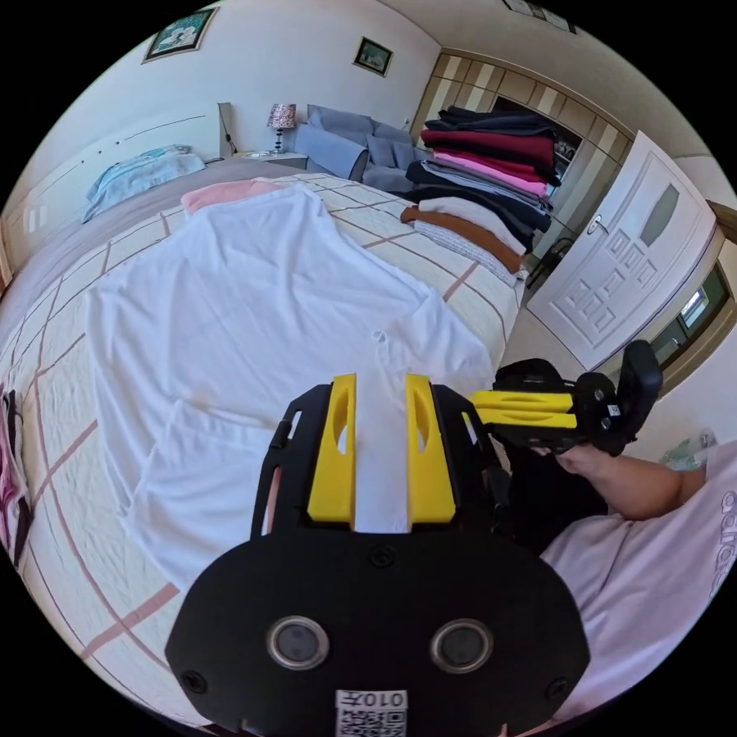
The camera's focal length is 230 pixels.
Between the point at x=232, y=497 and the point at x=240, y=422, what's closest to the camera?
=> the point at x=232, y=497
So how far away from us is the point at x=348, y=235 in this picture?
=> 20.9 inches
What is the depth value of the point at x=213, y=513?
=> 6.5 inches
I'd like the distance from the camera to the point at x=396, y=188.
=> 84.0 inches
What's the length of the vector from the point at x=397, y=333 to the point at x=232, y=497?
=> 11.9 inches
